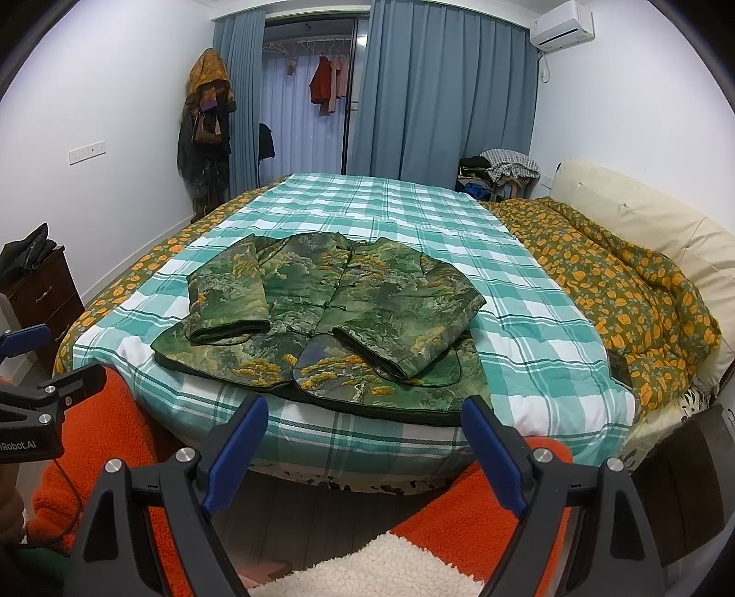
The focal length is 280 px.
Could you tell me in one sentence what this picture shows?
A camouflage-patterned jacket is laid out on a bed with a green and white plaid cover in a bedroom, with dark and blue gripper arms in the foreground.
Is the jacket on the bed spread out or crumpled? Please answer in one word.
Spread
Let me know the depth of pixel (302,211). Measure in inches. Round it. Number only.
44
For this image, determine the depth of pixel (414,181). Measure in inches. Round it. Number only.
96
What's the camera's distance to pixel (576,247)? Measure in inches. Round it. Number only.
35
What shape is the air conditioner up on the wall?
It is a long, rectangular box with rounded edges.
Along the viewing direction, how far away is the bed at (528,294)? Measure in inches. Round it. Number only.
29
